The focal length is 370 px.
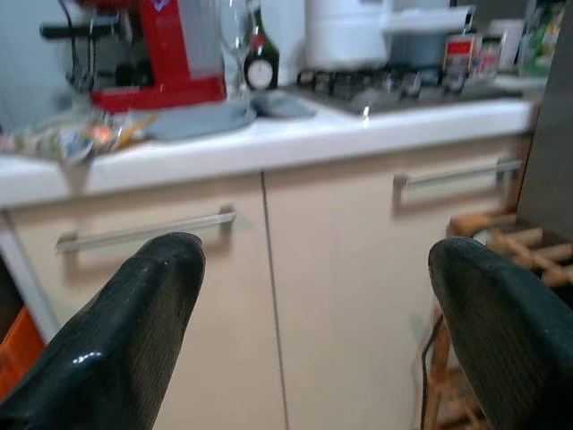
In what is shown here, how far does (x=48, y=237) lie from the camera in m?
0.420

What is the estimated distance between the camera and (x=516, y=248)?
20.07 inches

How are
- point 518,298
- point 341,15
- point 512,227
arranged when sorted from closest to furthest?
point 518,298 < point 512,227 < point 341,15

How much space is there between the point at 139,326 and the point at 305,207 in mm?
439

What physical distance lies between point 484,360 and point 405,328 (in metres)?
0.630

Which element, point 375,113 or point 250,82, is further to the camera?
point 250,82

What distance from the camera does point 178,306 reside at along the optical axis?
0.083 metres

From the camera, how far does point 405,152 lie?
49.9 centimetres

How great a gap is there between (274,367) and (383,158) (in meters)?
0.386

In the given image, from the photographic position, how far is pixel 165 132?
43.4 centimetres

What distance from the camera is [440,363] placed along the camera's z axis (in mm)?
696

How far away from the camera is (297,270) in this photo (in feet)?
1.764

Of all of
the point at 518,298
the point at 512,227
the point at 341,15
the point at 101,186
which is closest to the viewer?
the point at 518,298

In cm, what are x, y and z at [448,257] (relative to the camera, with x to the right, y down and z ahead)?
(4.1, 1.1, 9.2)

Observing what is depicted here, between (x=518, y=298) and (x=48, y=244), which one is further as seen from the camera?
(x=48, y=244)

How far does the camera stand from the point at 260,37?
2.652ft

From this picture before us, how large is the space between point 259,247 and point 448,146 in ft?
0.991

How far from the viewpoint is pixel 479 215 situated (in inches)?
22.91

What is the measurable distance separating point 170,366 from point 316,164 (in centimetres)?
41.1

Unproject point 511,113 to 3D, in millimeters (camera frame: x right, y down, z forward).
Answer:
(318, -144, 510)

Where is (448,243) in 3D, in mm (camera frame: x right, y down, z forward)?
(43, 7, 96)

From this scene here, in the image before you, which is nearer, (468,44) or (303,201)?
(303,201)

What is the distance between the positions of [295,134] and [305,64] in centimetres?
58.5
